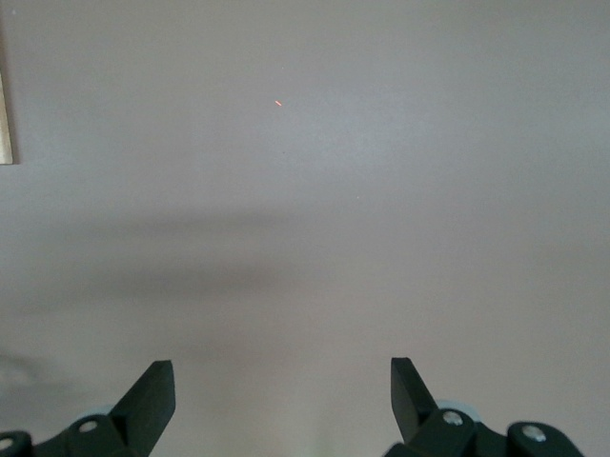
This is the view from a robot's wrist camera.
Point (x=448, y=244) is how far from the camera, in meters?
0.621
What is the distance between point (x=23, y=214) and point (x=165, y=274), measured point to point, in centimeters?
24.0
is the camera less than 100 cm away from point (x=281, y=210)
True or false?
true
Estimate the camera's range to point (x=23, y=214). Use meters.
0.581
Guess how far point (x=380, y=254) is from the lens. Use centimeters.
61.8
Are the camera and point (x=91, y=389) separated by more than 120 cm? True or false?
false
